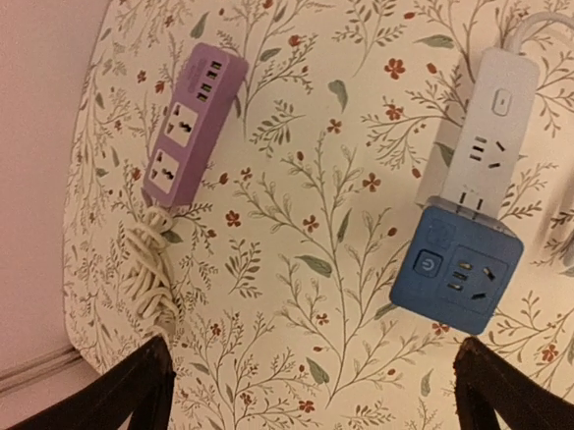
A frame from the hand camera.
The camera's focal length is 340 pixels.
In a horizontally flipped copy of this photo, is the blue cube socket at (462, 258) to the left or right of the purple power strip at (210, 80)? left
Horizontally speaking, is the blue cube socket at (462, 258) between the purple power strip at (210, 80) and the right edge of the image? yes
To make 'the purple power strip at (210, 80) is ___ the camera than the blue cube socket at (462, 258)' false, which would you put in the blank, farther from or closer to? closer to
